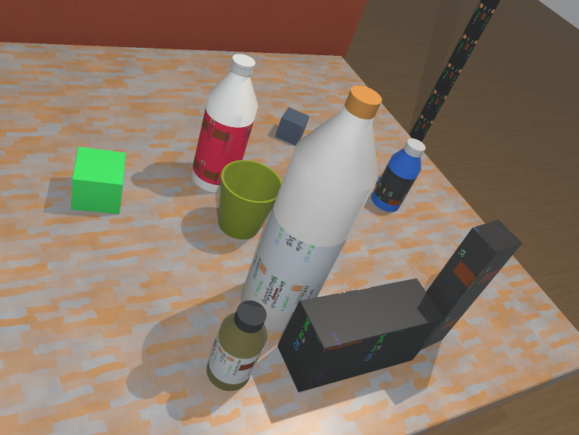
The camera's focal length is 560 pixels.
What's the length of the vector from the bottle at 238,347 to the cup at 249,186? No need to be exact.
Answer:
290 mm
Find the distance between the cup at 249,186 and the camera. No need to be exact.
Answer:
784 mm
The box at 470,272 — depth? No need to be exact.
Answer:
625 mm
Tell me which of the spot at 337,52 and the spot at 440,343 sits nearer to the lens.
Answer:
The spot at 440,343
